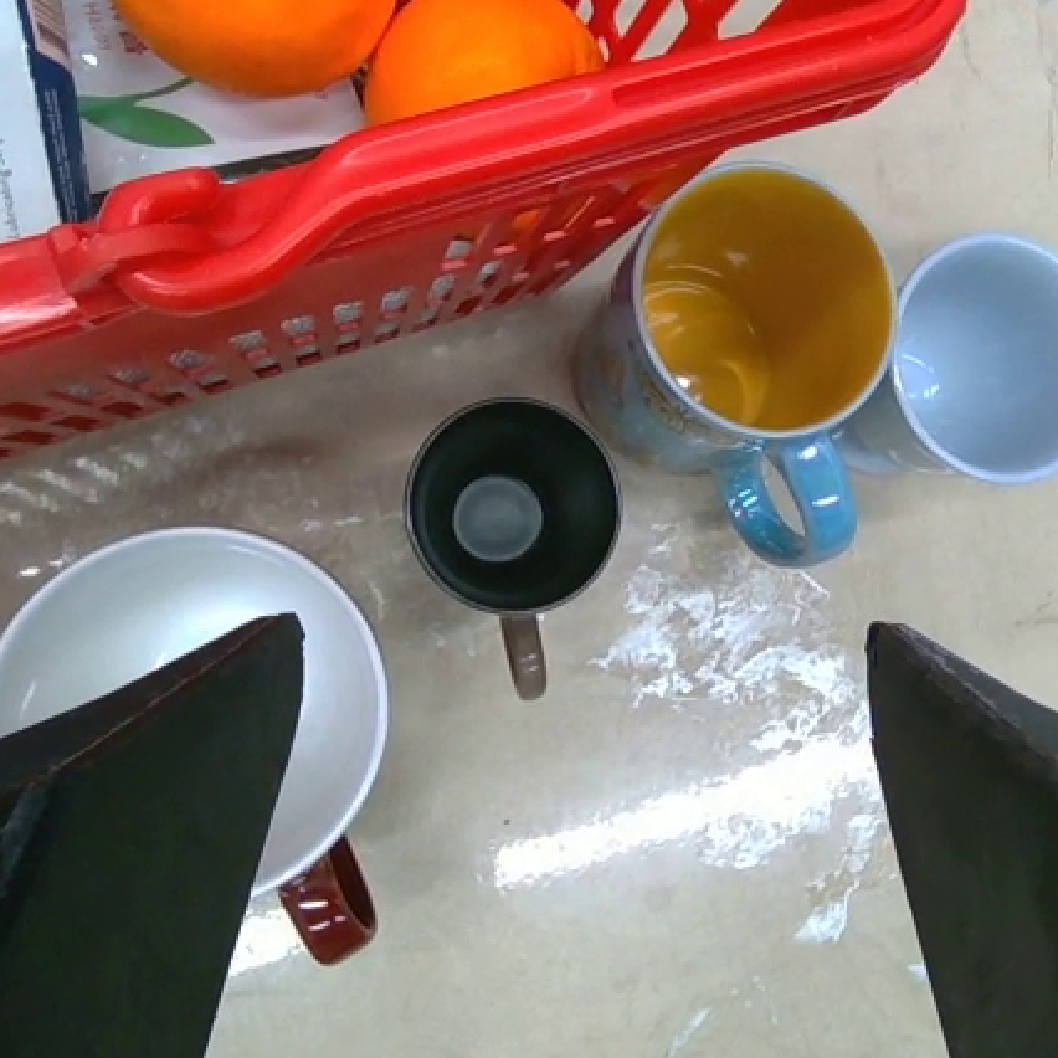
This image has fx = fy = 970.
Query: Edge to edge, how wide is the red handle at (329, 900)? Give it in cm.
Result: 2.5 cm.
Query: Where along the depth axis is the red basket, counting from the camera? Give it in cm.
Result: 13.7 cm.
